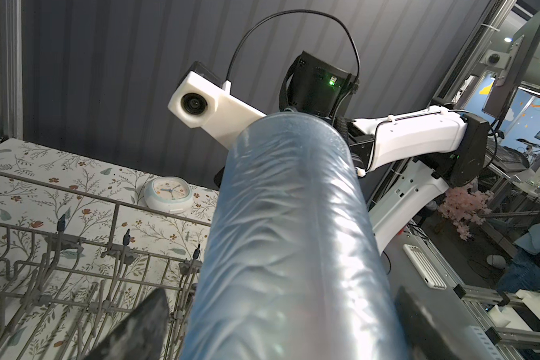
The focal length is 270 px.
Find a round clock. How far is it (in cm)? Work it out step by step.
Pixel: (167, 193)
Edge pixels: (144, 195), (192, 195)
Span in pixels = 192 − 144 = 48 px
Real span ≈ 10.3 cm
Distance = focal length × real span ÷ span in pixels = 270 × 10.3 ÷ 48 = 57.9 cm
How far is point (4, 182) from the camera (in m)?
0.505
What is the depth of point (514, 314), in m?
0.809
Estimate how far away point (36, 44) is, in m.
0.570
